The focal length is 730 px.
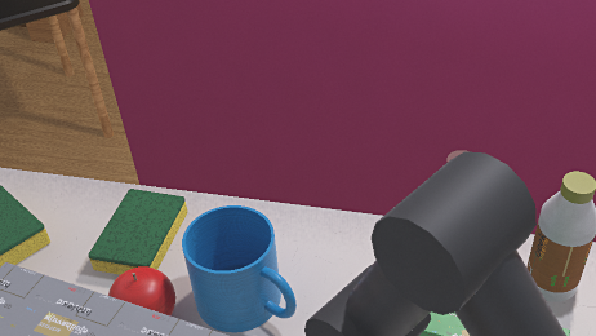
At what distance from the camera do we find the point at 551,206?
671 mm

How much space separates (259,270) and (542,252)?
27.4cm

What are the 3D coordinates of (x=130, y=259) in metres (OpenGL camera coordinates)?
(-0.172, -0.094, -0.768)

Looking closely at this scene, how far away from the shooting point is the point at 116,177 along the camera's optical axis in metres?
2.12

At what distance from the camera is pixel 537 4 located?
3.192 ft

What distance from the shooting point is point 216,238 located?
746mm

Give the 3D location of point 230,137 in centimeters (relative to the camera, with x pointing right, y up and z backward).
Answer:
(-11.5, 5.1, -126.9)

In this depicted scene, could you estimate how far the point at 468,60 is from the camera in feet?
3.46

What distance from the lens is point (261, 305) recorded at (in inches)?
27.88

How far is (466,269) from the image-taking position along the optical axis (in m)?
0.34

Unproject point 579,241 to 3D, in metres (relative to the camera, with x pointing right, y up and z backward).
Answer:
(0.263, -0.068, -0.663)

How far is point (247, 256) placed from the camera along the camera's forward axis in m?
0.77

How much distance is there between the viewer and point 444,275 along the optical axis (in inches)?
13.91
